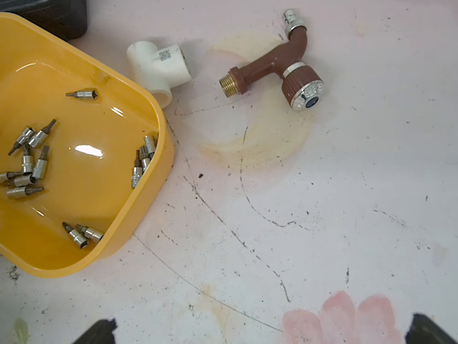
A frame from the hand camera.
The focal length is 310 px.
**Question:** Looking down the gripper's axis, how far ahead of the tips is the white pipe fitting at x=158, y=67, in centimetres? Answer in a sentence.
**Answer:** Along the tool axis, the white pipe fitting at x=158, y=67 sits beyond the tool tip by 25.2 centimetres.

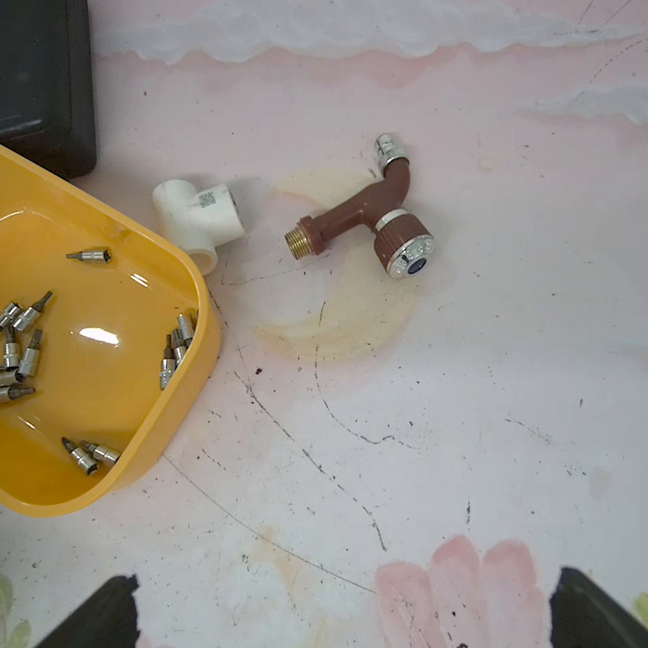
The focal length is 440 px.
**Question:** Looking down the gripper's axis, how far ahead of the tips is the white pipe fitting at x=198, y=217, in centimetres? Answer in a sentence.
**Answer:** Along the tool axis, the white pipe fitting at x=198, y=217 sits beyond the tool tip by 25.2 centimetres.

